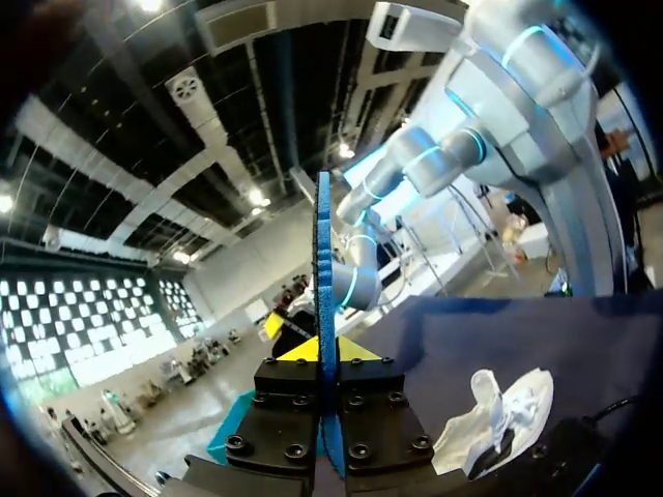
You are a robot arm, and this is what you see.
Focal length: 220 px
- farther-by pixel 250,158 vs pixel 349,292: 4.03 meters
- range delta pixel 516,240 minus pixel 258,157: -2.91 meters
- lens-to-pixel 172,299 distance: 6.18 meters
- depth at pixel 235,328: 6.63 meters
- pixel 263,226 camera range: 6.87 meters
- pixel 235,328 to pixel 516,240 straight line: 7.63 meters
